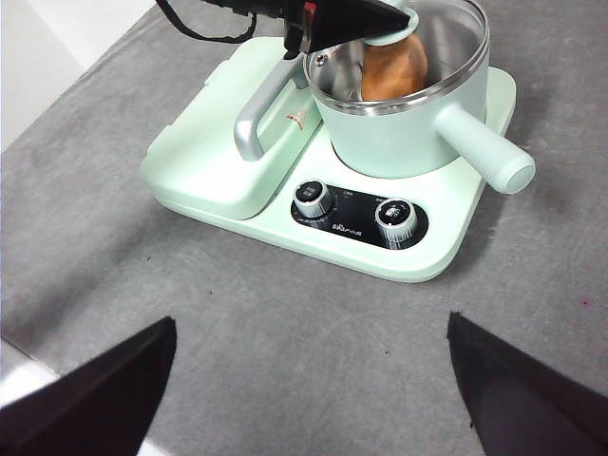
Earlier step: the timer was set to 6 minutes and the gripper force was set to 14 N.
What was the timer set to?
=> The timer was set to 6 minutes.
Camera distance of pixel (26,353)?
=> 48.4 cm
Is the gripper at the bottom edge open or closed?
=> Open, jaws wide apart.
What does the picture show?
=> A pale green pot sits on a cooker with two knobs on a grey surface, while a black arm at the top reaches to a brown, potato-like object in the pot.
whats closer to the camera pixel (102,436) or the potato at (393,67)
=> pixel (102,436)
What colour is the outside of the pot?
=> The outside of the pot is pale mint green.
